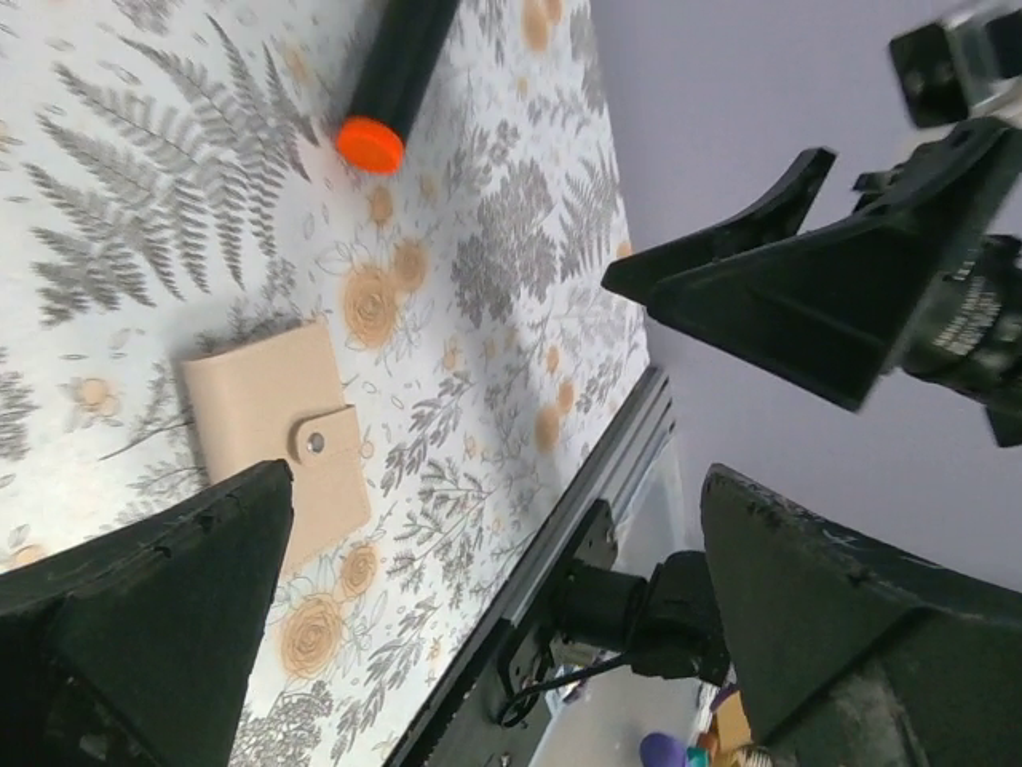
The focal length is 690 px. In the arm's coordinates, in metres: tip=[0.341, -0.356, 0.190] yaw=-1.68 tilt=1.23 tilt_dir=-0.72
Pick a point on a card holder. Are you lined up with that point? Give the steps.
Card holder: pixel (267, 395)
Spot straight below the gripper: (66, 444)
Gap right in the image ≈ 0.075 m
Gap up in the image ≈ 0.017 m
Image right, in the arm's axes = (cos(yaw), sin(yaw)) = (cos(-1.68), sin(-1.68)) = (-0.109, -0.994)
Image up, in the arm's axes = (-sin(yaw), cos(yaw)) = (0.994, -0.109)
Move = gap right · image right + gap up · image up = 0.075 · (-0.109, -0.994) + 0.017 · (0.994, -0.109) = (0.009, -0.076) m
New position = tip + move = (0.341, -0.356) + (0.009, -0.076) = (0.350, -0.432) m
Distance to move = √(0.009² + (-0.076)²) = 0.077 m
Lined up (within 0.02 m)? 0.077 ≥ 0.02, so no
